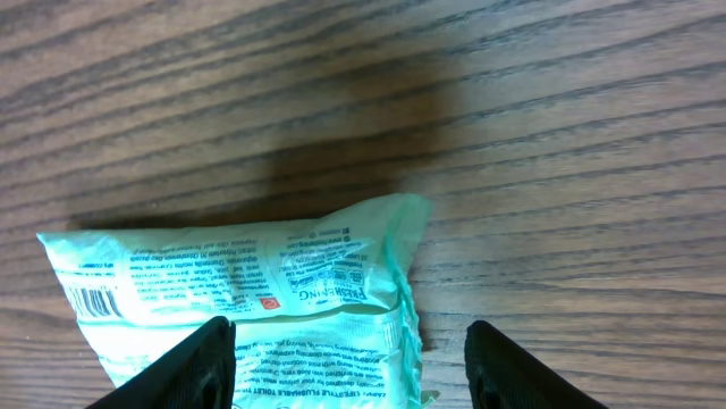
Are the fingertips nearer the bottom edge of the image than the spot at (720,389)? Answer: No
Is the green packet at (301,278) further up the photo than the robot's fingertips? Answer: Yes
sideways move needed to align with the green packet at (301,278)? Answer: Left 0.016 m
